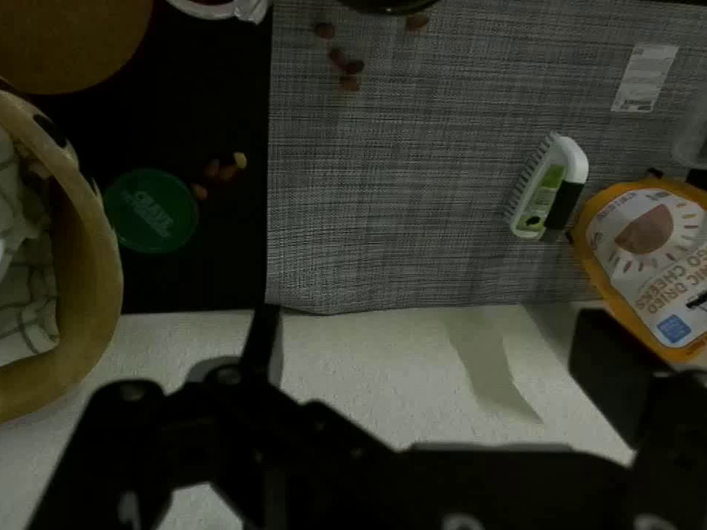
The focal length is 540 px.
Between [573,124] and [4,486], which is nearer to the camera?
[4,486]

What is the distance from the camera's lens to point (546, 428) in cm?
52.3

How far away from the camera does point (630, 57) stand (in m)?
0.51

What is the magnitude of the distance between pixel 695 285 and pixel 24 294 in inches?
22.01

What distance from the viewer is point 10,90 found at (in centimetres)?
29.1

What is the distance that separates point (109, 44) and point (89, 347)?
0.23 m

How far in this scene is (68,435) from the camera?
43.8cm

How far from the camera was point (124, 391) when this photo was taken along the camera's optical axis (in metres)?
0.10

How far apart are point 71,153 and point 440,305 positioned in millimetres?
435

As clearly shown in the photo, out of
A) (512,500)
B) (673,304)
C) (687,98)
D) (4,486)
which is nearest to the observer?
(512,500)

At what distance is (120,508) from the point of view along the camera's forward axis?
7.8cm

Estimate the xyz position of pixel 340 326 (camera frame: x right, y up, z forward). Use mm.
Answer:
(-15, -68, 595)

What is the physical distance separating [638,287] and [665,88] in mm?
192

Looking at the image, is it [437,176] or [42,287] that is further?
[437,176]

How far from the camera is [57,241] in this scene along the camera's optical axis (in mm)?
436

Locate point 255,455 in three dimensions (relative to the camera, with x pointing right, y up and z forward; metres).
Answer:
(-0.018, -0.035, 0.098)

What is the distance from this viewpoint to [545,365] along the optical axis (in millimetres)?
587

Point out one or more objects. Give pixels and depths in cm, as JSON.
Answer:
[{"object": "pouch", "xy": [688, 260], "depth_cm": 49.8}, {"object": "mat", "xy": [387, 199], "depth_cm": 53.9}]
